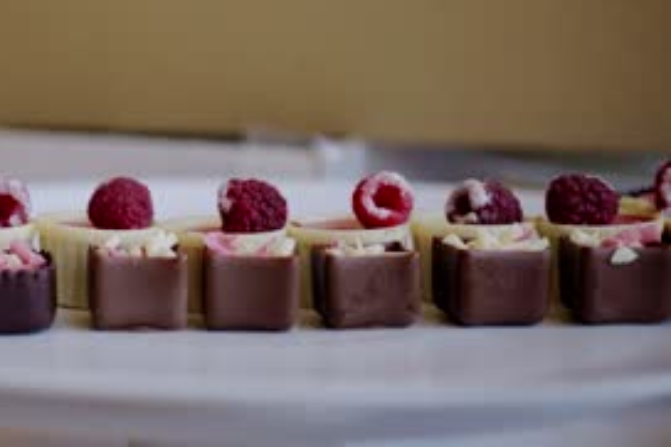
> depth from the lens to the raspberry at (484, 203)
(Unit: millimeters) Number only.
745
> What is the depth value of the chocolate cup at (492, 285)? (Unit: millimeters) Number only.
709
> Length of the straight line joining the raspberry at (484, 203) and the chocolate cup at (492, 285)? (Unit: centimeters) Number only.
4.2
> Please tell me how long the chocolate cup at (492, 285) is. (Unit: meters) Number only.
0.032
